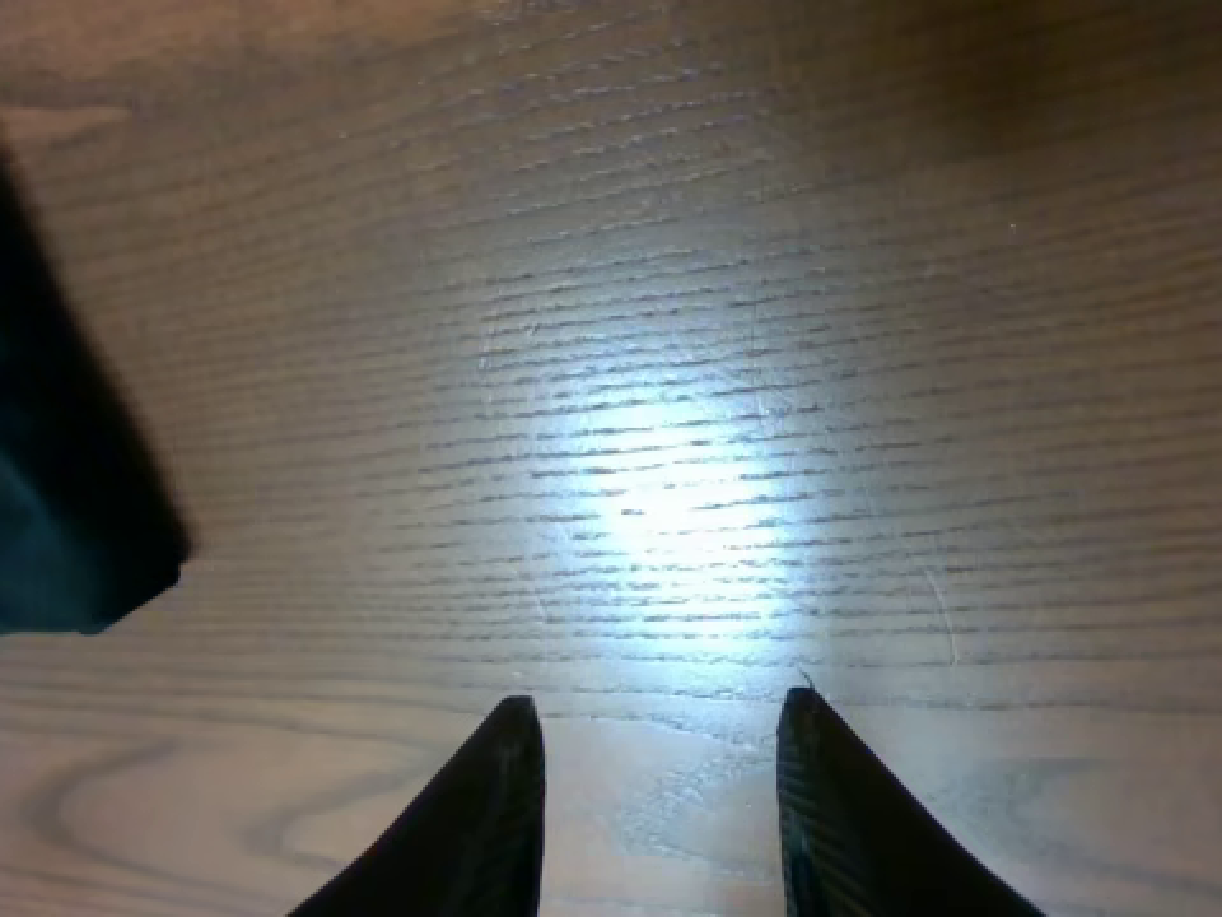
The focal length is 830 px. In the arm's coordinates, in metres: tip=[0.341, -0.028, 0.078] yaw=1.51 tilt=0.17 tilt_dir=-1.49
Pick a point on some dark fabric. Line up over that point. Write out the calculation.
Dark fabric: at (14, 533)
Spot straight below the gripper: (730, 433)
Gap right in the picture ≈ -0.174 m
Gap up in the picture ≈ -0.034 m
Picture right, in the arm's axes = (cos(yaw), sin(yaw)) = (cos(1.51), sin(1.51)) = (0.061, 0.998)
Picture up, in the arm's axes = (-sin(yaw), cos(yaw)) = (-0.998, 0.061)
Move = gap right · picture right + gap up · picture up = -0.174 · (0.061, 0.998) + (-0.034) · (-0.998, 0.061) = (0.023, -0.176) m
Target = tip + move = (0.341, -0.028) + (0.023, -0.176) = (0.364, -0.204) m
Distance to move = √(0.023² + (-0.176)²) = 0.177 m
Lined up to begin with (within 0.02 m)? 0.177 ≥ 0.02, so no
